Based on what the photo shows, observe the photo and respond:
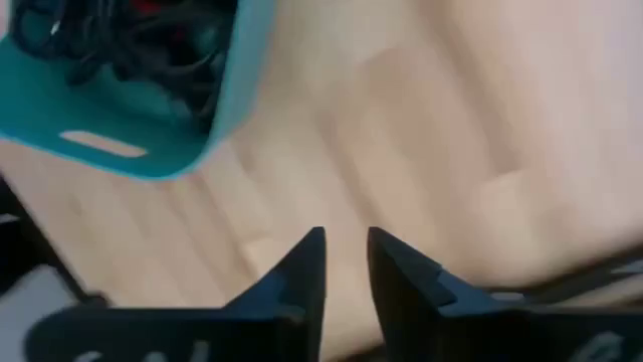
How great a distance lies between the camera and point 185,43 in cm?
29.9

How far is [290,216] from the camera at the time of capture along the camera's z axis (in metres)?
0.34

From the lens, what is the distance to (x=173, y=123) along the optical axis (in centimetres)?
32.1

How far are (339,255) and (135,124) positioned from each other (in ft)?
0.81

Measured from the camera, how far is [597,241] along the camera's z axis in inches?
12.40

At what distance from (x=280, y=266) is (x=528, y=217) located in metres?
0.32

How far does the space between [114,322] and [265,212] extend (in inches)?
11.95

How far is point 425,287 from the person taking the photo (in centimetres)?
6.6

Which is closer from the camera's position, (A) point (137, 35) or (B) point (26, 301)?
(A) point (137, 35)

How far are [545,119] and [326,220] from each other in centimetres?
22.5

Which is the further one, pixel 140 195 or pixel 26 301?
pixel 26 301

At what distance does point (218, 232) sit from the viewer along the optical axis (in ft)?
1.13

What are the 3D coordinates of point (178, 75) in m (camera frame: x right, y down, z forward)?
(-0.127, -0.096, 0.293)

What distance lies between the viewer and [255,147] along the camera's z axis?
0.32 metres

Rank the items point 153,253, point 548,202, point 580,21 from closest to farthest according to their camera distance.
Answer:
point 580,21 → point 548,202 → point 153,253

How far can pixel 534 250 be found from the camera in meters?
0.32

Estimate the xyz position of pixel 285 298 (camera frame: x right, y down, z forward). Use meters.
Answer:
(-0.006, 0.022, 0.061)
